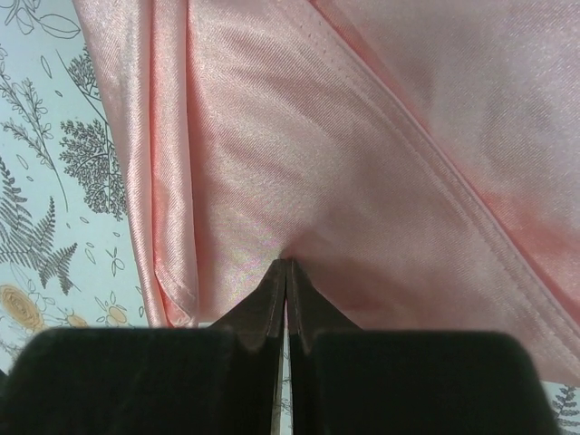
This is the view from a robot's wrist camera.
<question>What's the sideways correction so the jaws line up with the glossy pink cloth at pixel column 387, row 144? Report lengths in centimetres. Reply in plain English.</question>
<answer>Best guess: 3.3 cm to the right.</answer>
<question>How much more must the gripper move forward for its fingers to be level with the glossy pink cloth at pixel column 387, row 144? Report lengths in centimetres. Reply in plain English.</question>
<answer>1.2 cm forward.</answer>
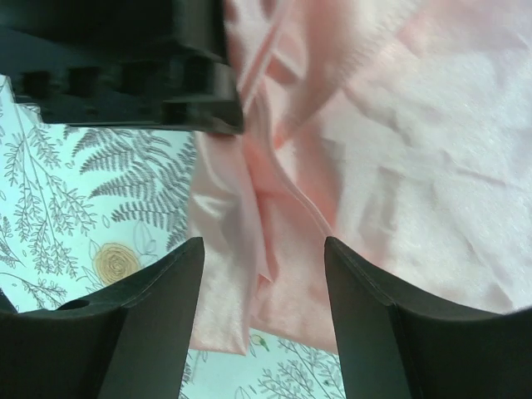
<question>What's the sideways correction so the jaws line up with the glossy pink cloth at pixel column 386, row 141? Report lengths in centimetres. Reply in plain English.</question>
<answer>Best guess: 6.7 cm to the right.</answer>
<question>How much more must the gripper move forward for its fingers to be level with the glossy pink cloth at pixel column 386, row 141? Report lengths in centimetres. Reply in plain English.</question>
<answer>6.0 cm forward.</answer>
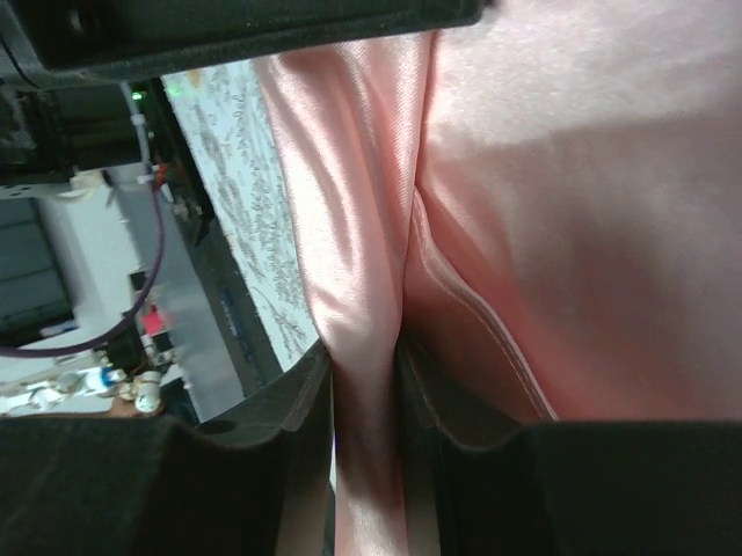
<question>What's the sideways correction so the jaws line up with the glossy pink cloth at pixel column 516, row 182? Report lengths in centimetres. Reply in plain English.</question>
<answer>Best guess: 3.2 cm to the right.</answer>
